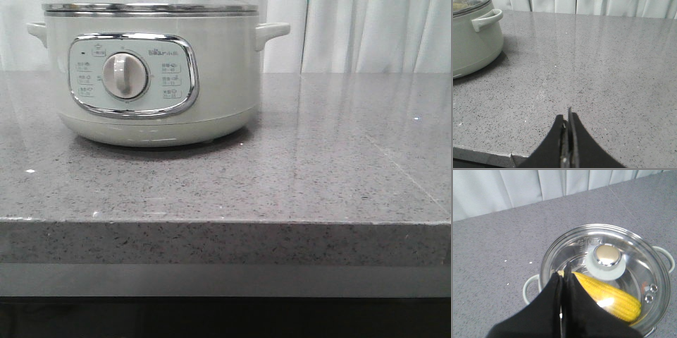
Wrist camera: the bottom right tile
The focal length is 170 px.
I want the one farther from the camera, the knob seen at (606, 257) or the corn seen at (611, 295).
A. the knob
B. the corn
B
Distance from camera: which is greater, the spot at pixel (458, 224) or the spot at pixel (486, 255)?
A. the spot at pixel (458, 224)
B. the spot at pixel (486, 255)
A
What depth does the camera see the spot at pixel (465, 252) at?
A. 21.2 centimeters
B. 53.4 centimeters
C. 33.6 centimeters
B
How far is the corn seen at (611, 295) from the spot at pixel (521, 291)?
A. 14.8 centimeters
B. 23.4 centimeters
B
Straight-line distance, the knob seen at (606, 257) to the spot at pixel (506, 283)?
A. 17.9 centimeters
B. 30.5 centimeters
B
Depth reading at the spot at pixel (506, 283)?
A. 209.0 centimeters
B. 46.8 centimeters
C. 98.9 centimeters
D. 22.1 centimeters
B
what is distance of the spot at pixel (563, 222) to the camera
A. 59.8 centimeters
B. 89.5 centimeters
A
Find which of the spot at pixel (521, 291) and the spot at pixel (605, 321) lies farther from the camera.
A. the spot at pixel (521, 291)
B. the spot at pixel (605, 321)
A
